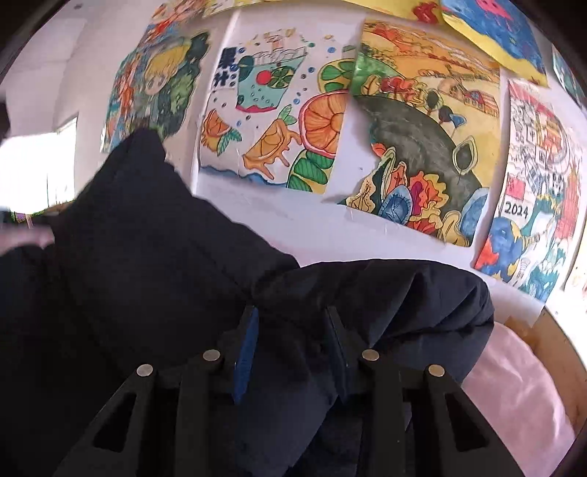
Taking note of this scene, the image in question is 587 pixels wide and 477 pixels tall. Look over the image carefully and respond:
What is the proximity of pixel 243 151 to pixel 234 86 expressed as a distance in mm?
140

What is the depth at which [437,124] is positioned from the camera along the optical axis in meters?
0.239

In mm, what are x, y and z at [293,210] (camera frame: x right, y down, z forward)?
(8, -71, 378)

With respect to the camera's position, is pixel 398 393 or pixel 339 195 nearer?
pixel 398 393

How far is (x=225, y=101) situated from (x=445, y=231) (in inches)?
17.63

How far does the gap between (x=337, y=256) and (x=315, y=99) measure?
0.268 meters

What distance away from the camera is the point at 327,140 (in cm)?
31.6

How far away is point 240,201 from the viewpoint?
1.329 feet

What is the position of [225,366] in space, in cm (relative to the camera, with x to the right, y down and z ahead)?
(-2.2, 4.0, 6.9)

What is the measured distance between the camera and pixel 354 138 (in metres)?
0.303

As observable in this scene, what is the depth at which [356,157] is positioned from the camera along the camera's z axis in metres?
0.313

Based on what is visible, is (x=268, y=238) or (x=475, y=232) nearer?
(x=475, y=232)

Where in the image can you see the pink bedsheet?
[521, 396]

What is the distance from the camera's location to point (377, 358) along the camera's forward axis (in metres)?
0.071

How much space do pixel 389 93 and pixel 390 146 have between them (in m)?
0.089

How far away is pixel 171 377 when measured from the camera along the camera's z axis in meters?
0.063

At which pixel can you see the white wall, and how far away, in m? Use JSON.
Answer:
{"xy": [312, 220], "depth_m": 0.372}

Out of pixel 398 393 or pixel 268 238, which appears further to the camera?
pixel 268 238

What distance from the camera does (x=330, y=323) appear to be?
0.324 feet
